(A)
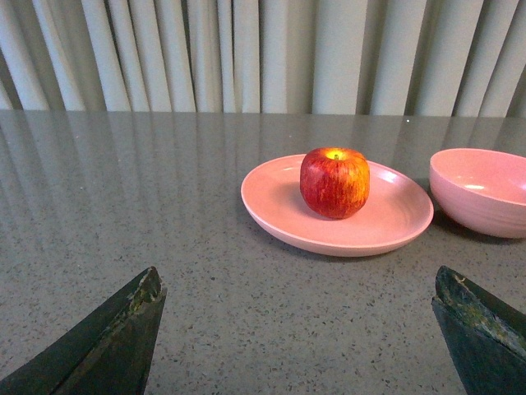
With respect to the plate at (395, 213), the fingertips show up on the left side of the frame.
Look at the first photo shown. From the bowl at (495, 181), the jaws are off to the left as seen in the photo.
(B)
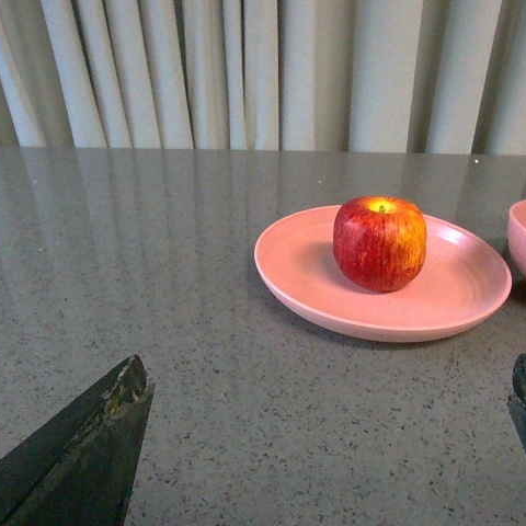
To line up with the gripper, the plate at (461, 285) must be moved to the left in this image.
